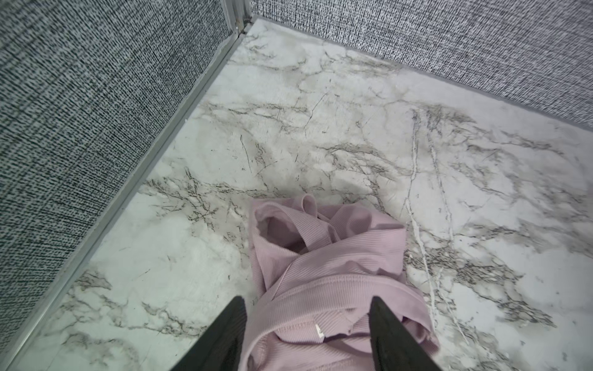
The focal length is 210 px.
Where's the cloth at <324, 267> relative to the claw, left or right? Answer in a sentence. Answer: To bring the tool in line with the cloth at <324, 267>, nudge it right.
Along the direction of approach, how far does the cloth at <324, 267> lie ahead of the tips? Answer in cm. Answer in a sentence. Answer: Along the tool axis, the cloth at <324, 267> sits beyond the tool tip by 7 centimetres.
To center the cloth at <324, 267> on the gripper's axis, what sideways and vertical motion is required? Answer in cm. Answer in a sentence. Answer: The alignment correction needed for the cloth at <324, 267> in the gripper frame is 2 centimetres right and 5 centimetres down.
